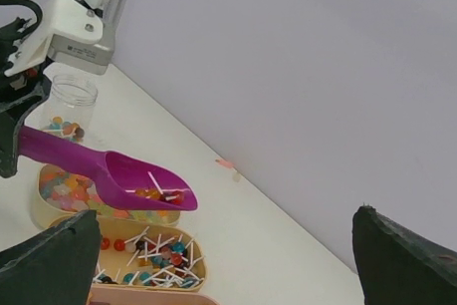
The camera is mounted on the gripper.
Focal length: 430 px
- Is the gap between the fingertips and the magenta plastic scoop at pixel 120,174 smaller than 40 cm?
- yes
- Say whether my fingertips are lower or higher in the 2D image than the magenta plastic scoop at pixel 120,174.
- lower
